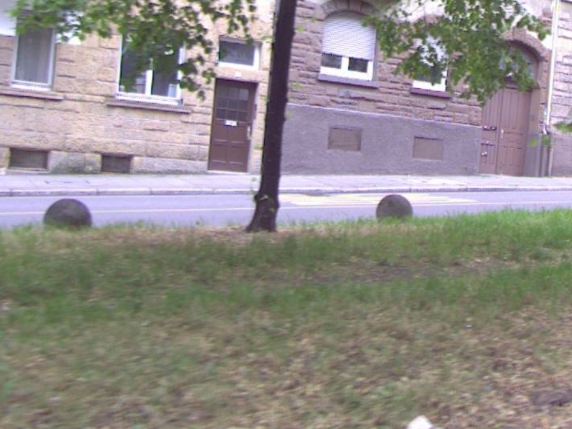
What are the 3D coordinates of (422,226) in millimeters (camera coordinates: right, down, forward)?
(1444, 125, 8206)

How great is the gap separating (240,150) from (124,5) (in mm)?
11902

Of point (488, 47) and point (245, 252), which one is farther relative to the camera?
point (488, 47)

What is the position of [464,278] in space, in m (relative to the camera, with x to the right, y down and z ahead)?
(1.33, 0.46, 5.80)

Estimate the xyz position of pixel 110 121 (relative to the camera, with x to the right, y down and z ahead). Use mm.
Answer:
(-3807, -1994, 17743)

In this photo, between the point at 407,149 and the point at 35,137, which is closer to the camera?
the point at 35,137

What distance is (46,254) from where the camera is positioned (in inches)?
244

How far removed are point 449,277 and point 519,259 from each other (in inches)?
43.3

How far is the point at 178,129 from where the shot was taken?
60.2 feet

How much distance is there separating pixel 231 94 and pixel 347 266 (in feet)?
47.3

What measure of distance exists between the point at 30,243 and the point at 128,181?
9.01m

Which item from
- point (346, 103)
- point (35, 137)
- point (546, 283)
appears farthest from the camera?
point (346, 103)

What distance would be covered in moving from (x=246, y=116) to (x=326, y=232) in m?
11.5

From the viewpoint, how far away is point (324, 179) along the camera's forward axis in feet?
56.6

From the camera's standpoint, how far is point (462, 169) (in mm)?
21138

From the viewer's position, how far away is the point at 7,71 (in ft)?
55.6

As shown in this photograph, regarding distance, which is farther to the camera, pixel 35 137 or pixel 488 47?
pixel 35 137

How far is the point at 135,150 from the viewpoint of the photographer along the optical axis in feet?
59.1

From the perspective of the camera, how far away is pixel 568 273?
5797 mm

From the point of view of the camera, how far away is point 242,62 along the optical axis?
18.7 m

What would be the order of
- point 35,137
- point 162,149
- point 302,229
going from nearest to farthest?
point 302,229 < point 35,137 < point 162,149

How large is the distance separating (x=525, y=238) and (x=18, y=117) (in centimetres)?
1239

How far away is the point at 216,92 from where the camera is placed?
61.7 ft
